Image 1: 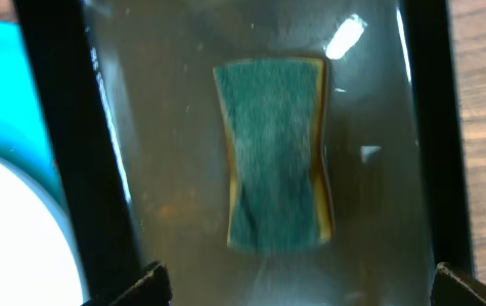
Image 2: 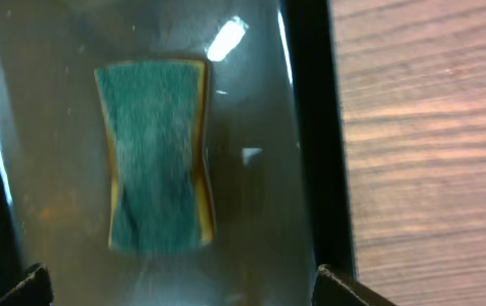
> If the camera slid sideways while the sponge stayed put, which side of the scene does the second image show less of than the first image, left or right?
Left.
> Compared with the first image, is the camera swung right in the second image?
Yes.
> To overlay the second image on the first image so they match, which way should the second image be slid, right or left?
Right.
